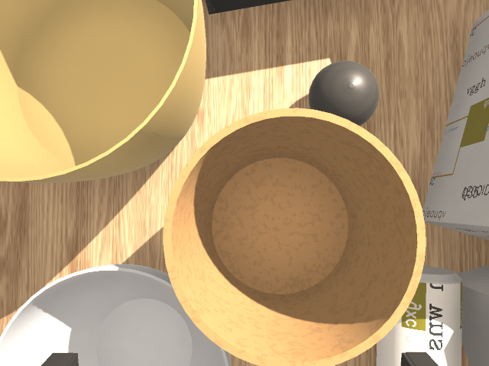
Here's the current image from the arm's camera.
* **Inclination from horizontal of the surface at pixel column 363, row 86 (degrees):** 20
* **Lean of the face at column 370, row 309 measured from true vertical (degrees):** 1
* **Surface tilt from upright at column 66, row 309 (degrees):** 31
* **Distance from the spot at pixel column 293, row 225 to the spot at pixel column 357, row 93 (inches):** 4.3
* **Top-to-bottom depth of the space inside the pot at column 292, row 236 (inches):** 4.4
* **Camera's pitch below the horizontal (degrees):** 86
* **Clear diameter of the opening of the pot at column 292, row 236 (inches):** 4.7
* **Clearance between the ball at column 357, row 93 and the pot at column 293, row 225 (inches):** 0.8
